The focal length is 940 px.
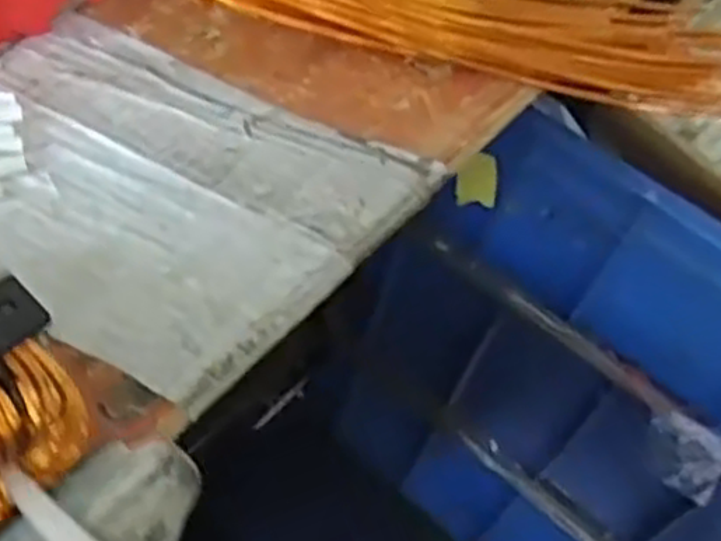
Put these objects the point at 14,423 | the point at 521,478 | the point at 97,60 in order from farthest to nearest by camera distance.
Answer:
the point at 521,478, the point at 97,60, the point at 14,423

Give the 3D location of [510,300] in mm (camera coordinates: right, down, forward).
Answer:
(137, 27, 906)

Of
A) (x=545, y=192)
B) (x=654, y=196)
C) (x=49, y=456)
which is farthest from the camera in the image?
(x=545, y=192)

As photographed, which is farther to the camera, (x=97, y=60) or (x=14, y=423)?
(x=97, y=60)

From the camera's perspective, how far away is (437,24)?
632mm

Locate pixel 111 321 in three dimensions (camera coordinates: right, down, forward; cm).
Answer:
(-12.5, 2.6, 46.1)

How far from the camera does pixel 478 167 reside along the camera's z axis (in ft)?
2.711

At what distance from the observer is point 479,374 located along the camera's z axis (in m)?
1.036

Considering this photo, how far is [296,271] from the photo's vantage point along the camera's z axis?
504 millimetres

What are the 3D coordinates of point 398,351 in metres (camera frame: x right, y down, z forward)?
(0.041, 0.092, 1.100)

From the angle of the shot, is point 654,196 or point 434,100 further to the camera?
point 654,196

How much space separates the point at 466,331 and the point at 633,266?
0.763 feet

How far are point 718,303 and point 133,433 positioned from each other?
502 millimetres

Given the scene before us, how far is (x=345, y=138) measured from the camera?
22.13 inches

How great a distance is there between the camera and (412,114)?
23.21 inches

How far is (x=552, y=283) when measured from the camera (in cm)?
86.4

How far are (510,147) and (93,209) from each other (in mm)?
400

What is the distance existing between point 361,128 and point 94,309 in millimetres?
205

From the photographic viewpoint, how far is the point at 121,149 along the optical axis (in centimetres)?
52.5

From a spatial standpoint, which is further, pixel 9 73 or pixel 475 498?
pixel 475 498

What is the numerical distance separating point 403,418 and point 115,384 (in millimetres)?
778

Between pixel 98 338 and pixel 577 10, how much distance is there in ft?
1.334

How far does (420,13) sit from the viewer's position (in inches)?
25.00
